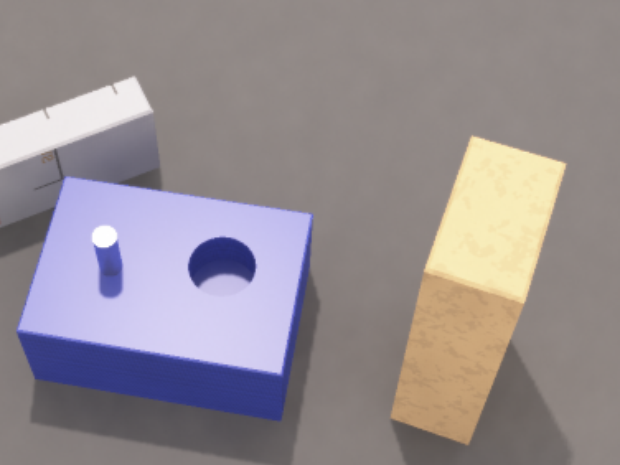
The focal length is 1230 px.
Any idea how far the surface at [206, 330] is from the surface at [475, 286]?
8 centimetres
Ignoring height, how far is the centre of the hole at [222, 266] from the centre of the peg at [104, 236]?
3 centimetres
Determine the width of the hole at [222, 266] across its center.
2 centimetres
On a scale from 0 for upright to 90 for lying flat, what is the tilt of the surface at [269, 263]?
90°
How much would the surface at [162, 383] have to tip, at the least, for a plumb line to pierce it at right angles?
90°
